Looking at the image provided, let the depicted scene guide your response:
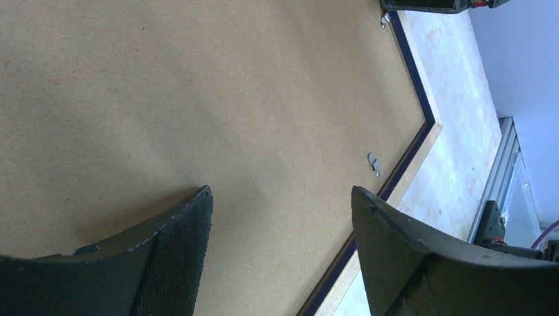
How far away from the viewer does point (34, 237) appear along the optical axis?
4.38 inches

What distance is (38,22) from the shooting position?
0.391ft

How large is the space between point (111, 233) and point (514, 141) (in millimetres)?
691

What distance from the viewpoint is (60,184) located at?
118 mm

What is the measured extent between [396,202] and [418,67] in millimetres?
146

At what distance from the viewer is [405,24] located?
0.980 feet

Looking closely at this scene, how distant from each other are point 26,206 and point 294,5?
0.625ft

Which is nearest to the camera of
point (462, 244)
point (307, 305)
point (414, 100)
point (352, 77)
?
point (462, 244)

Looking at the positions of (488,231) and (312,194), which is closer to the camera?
(312,194)

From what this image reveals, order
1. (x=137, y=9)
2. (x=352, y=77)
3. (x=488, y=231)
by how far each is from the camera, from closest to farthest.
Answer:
(x=137, y=9) < (x=352, y=77) < (x=488, y=231)

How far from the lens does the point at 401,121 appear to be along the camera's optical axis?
0.988 feet

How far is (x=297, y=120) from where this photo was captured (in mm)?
206

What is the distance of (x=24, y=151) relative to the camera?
112 millimetres

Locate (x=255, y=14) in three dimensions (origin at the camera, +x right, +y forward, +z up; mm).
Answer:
(-15, 186, 90)

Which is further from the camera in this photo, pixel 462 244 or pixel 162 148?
pixel 162 148

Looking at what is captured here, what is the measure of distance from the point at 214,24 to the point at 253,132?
0.07m

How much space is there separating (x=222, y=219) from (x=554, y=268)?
14.2 cm

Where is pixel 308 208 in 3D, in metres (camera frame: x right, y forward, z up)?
(0.020, 0.211, -0.035)

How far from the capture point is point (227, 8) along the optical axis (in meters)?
0.17

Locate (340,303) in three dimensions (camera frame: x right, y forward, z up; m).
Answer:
(0.047, 0.229, -0.111)

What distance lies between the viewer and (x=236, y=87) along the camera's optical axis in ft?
0.57

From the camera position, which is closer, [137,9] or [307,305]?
[137,9]

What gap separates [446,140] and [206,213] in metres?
0.34
